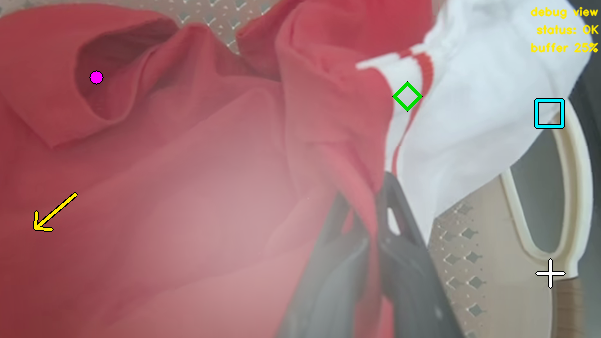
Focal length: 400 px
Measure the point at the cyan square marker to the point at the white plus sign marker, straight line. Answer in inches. 3.1
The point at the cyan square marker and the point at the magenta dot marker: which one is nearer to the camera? point at the cyan square marker
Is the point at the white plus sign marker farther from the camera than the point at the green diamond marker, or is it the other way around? point at the white plus sign marker
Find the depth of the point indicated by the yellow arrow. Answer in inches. 6.0
